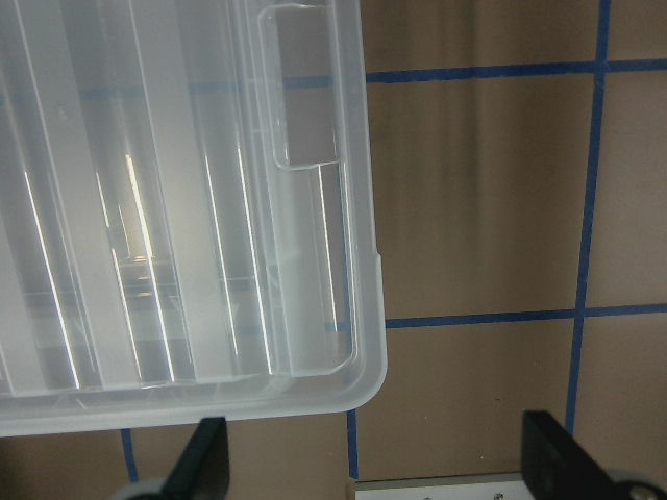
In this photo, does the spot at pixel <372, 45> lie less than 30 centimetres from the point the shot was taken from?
no

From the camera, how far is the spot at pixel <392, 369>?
The z-distance from the camera to the spot at pixel <392, 369> is 51.7 centimetres.

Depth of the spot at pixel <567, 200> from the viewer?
Relative to the camera, the spot at pixel <567, 200> sits at a depth of 47.2 centimetres.

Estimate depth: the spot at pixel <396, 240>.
Along the camera's viewing axis, the spot at pixel <396, 240> is 47.9 centimetres out.

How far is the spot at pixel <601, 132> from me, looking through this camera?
The camera is separated from the spot at pixel <601, 132> by 45.5 centimetres.

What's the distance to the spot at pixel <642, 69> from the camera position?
The depth of the spot at pixel <642, 69> is 44.1 centimetres.

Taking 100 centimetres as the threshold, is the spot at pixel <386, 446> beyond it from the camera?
no

